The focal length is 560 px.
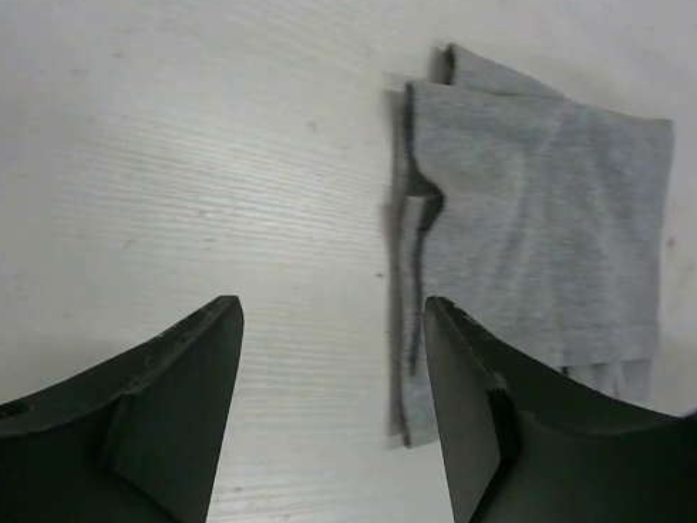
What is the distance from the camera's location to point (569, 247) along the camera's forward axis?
32.1 centimetres

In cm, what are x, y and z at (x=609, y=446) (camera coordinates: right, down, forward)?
(2.1, 1.5, 4.5)

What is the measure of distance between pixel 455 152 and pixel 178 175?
133mm

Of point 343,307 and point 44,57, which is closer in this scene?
point 44,57

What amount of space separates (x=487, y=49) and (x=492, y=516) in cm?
27.7

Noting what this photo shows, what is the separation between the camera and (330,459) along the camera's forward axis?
238 millimetres

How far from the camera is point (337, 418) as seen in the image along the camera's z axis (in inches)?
9.50

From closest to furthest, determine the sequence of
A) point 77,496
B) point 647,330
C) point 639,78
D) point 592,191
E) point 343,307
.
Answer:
point 77,496
point 343,307
point 592,191
point 647,330
point 639,78

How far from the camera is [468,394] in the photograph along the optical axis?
0.317 ft

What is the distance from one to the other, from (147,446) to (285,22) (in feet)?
0.657

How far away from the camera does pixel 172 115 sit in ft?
0.682

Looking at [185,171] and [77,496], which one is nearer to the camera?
[77,496]

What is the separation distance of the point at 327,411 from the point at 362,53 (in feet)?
0.537

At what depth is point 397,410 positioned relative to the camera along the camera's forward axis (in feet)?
0.848

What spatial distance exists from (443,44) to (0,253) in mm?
224

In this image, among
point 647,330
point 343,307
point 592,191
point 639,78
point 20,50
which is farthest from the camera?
point 639,78

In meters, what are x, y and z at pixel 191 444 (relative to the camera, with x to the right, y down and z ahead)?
(-0.030, 0.035, 0.108)

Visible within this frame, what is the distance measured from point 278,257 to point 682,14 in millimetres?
408

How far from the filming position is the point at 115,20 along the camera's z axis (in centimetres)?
19.8

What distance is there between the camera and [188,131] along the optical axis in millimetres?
211

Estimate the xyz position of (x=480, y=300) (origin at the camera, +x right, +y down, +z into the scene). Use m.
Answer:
(0.066, 0.019, 0.278)

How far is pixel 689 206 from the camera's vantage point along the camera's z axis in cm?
42.1

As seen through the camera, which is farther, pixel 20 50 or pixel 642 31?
pixel 642 31
